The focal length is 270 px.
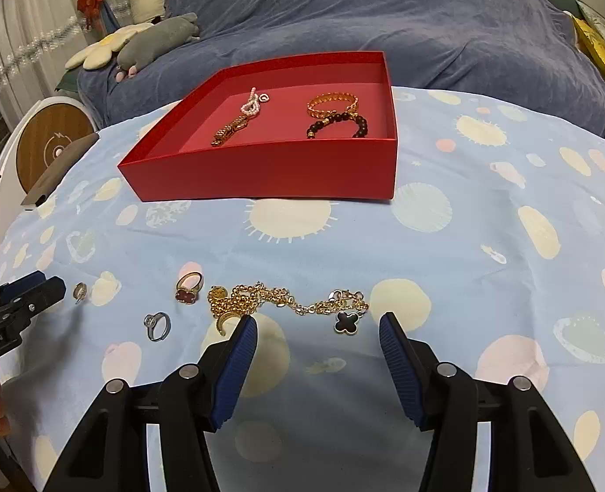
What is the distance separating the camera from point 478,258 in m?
0.146

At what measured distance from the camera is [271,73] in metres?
0.328

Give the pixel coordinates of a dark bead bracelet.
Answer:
[339, 126]

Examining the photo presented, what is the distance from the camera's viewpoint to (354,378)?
12.1 centimetres

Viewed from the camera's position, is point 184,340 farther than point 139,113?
No

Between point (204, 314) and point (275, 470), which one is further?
point (204, 314)

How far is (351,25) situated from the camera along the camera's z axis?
627mm

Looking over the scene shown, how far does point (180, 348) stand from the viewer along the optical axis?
0.143 metres

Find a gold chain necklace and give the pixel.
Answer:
(282, 300)

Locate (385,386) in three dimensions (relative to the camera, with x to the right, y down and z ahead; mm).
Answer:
(40, 69, 115)

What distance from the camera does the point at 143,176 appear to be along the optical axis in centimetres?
20.6

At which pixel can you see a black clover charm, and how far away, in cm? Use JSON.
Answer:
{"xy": [346, 322], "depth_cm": 14.0}

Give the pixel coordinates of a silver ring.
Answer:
(158, 325)

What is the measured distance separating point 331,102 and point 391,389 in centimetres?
29.8

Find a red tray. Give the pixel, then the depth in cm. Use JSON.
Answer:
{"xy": [273, 173], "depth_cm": 18.1}

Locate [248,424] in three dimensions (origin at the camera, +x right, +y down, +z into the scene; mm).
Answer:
(-28, 90, 113)

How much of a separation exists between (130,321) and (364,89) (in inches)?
13.95

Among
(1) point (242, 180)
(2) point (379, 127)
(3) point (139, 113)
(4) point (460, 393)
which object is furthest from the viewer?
(3) point (139, 113)

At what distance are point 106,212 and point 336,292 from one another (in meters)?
0.267

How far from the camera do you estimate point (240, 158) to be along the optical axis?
0.573 ft

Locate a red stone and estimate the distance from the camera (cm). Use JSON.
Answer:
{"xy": [188, 288], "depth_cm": 16.8}

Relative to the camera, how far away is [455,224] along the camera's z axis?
0.165 metres

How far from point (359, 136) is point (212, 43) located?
967 mm
